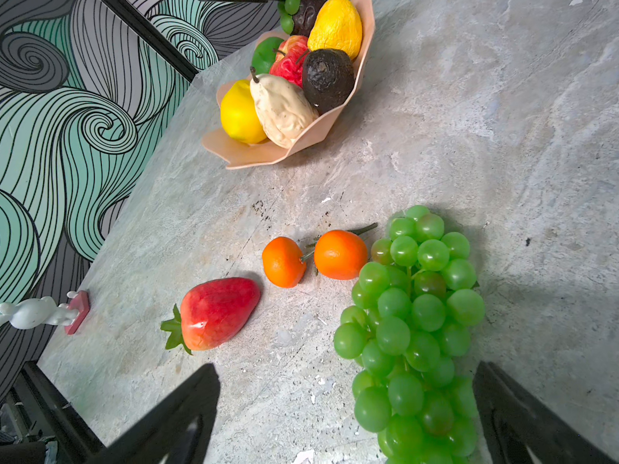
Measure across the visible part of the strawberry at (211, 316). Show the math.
Real size ≈ 5.6 cm
Edges: (196, 286), (224, 342)
Size in pixels = √((224 − 196)² + (342 − 286)²) = 63 px
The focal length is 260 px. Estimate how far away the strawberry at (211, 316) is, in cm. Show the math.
Distance from the camera = focal length × real size ÷ size in pixels = 260 × 5.6 ÷ 63 = 23.1 cm
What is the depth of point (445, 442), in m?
0.129
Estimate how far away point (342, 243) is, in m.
0.197
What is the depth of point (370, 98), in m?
0.308
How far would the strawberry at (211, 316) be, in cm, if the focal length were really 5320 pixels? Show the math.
Distance from the camera = focal length × real size ÷ size in pixels = 5320 × 5.6 ÷ 63 = 472.9 cm
